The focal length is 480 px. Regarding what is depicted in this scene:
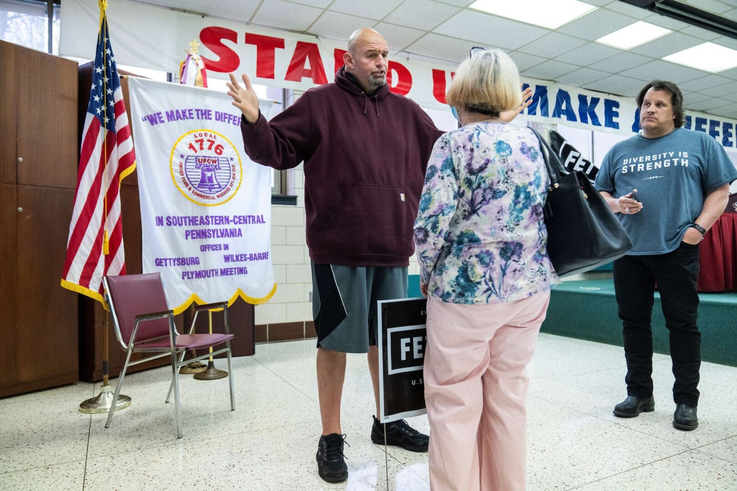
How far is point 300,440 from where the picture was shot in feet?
6.80

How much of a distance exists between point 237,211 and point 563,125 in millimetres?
4437

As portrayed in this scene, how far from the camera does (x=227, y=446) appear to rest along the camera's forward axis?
202 cm

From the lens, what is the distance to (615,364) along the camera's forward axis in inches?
134

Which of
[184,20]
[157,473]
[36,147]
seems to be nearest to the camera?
[157,473]

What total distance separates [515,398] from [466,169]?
0.61m

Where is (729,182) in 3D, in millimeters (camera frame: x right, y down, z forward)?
(1597, -277, 2137)

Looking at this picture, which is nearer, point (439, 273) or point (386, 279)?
point (439, 273)

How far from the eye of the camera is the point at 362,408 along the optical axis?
8.04ft

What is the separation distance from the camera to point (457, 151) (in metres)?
1.21

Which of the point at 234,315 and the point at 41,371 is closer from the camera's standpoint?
the point at 41,371

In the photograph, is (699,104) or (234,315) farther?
(699,104)

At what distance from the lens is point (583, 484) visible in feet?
5.39

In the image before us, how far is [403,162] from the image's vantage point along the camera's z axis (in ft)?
5.90

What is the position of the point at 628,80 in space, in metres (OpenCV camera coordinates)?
(3.33, -2.11, 6.16)

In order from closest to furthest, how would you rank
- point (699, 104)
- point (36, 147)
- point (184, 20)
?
point (36, 147) < point (184, 20) < point (699, 104)

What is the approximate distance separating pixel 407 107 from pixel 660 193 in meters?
1.24

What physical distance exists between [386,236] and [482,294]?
1.88 ft

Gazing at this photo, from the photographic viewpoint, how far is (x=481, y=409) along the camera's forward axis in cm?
126

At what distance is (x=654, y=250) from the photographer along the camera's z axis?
2156mm

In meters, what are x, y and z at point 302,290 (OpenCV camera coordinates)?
(-0.62, 0.43, 4.58)

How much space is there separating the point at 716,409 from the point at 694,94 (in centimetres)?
607

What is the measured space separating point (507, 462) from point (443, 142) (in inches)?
33.4
